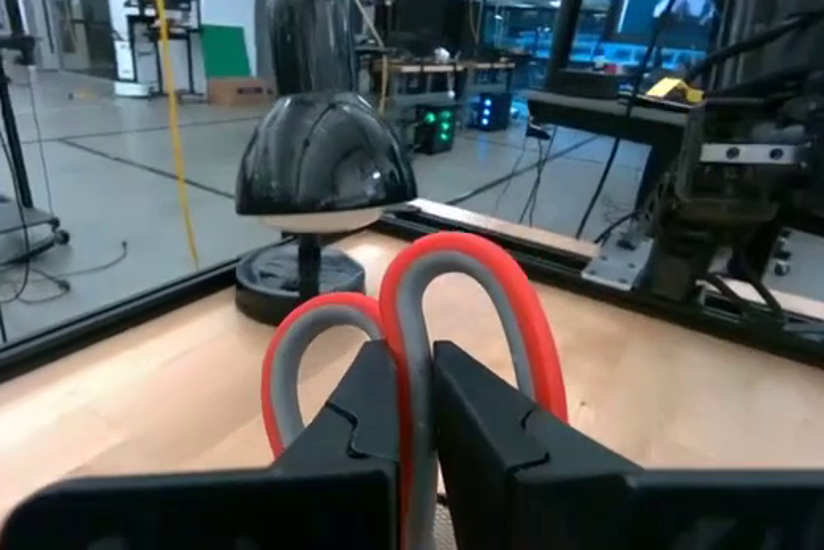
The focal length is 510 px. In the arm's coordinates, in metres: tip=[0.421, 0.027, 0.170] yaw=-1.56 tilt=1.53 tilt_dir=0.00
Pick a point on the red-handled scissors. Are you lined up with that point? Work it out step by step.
Red-handled scissors: at (411, 320)
Going straight down, the gripper lands at: (414, 359)
Gap right in the image ≈ -0.002 m
Gap up in the image ≈ -0.003 m
Image right, in the arm's axes = (cos(yaw), sin(yaw)) = (cos(-1.56), sin(-1.56)) = (0.011, -1.000)
Image up, in the arm's axes = (-sin(yaw), cos(yaw)) = (1.000, 0.011)
Move = gap right * image right + gap up * image up = -0.002 * (0.011, -1.000) + (-0.003) * (1.000, 0.011) = (-0.003, 0.002) m
Goal = tip + move = (0.421, 0.027) + (-0.003, 0.002) = (0.418, 0.029) m
Length of the move = sqrt((-0.003)^2 + 0.002^2) = 0.004 m
Lined up (within 0.02 m)? 0.004 < 0.02, so yes
